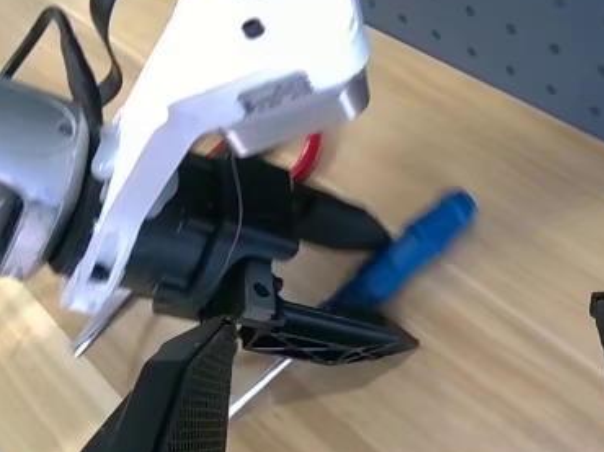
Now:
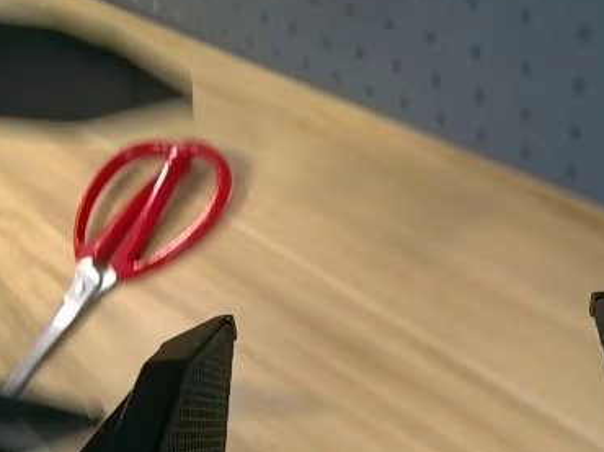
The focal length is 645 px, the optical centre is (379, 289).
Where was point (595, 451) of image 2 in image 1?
out of view
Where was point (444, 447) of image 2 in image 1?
[577, 445]
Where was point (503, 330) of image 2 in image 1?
out of view
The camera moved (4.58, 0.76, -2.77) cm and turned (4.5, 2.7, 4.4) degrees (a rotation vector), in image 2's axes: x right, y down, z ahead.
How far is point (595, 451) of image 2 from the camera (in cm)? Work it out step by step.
Same point in image 1: out of view, so can't triangulate
Depth ~ 28.4 cm
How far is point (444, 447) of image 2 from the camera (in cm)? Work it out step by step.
Same point in image 1: (577, 445)
Lens distortion: small
Without the rotation = (577, 445) rotated by (-4.5, -2.7, -4.4) degrees = (561, 482)
Parallax in x = 561 - 444 = 117 px
Pixels from centre = 561 - 379 = 182 px
Depth = (focal length * move right - pixels from centre * move ahead) / parallax = (645 * 4.58 - 182 * (-2.77)) / 117 = (2954.1 - (-504.14)) / 117 = 3458.24 / 117 = 29.6 cm
